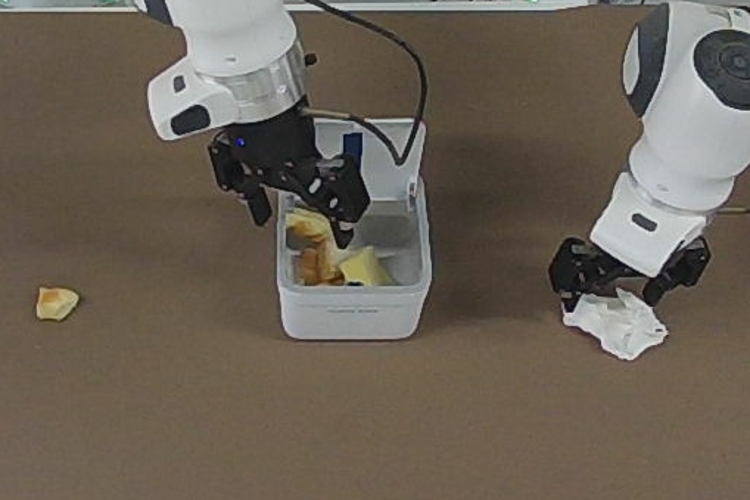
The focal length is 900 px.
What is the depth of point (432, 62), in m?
1.192
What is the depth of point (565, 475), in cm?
87.6
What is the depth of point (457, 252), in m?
1.020
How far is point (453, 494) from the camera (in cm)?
86.3
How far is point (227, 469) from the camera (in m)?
0.872
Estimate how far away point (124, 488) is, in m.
0.860
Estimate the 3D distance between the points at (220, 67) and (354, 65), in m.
0.517
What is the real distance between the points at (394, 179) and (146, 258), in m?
0.295
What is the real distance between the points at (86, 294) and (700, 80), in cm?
65.0
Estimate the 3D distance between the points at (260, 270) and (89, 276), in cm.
18.7
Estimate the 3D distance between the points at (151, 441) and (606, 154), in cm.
62.9
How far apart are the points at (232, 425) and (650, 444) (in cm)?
41.5
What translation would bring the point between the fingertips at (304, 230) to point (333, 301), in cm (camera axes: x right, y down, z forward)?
2.8, 7.0, 1.9
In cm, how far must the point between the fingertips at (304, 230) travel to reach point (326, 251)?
11.4
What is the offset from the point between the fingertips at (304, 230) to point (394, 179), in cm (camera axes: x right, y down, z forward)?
9.1, -4.9, 7.4
